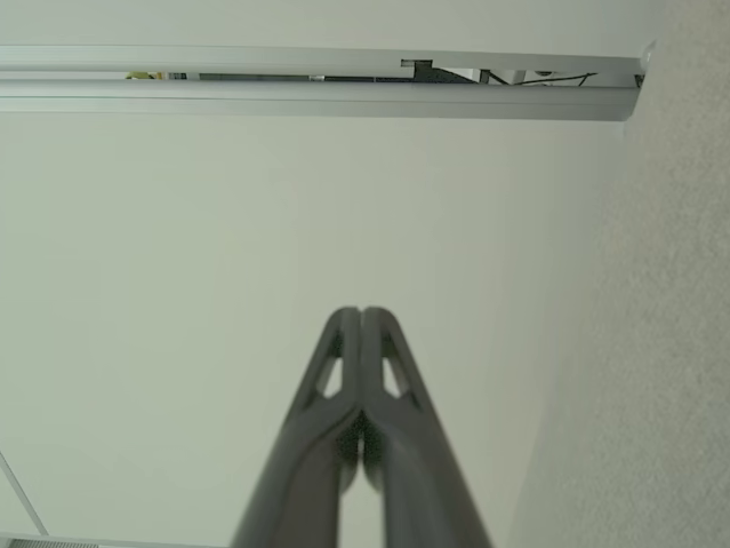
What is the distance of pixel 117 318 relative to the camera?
0.890 meters

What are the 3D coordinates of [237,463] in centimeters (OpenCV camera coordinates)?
(-24.3, 35.9, 105.4)

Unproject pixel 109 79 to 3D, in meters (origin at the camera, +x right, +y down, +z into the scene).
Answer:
(-0.315, -0.239, 0.697)

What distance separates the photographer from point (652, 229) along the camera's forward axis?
30.5 cm

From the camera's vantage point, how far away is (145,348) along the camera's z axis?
0.917m

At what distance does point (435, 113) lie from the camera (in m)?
0.673

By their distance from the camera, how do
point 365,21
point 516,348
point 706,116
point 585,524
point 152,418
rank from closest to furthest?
point 706,116, point 585,524, point 365,21, point 516,348, point 152,418

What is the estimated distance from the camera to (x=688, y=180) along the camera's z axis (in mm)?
269

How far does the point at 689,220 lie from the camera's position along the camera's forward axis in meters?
0.263

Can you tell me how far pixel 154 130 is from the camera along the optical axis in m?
0.719

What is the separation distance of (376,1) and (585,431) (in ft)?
1.583

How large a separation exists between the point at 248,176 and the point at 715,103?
58.1cm

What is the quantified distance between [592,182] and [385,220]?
264 mm

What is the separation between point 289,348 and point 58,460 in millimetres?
591

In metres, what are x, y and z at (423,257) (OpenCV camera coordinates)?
(0.080, -0.022, 0.779)

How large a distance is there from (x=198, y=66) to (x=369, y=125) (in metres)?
0.213

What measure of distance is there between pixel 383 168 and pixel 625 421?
46.9 cm

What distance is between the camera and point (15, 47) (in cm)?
68.0

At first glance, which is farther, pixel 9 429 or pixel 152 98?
pixel 9 429

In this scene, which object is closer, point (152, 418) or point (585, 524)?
point (585, 524)

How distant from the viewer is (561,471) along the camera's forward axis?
44.6 centimetres

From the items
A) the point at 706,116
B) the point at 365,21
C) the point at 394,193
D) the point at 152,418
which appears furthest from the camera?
the point at 152,418

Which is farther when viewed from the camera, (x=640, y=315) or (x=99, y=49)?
(x=99, y=49)
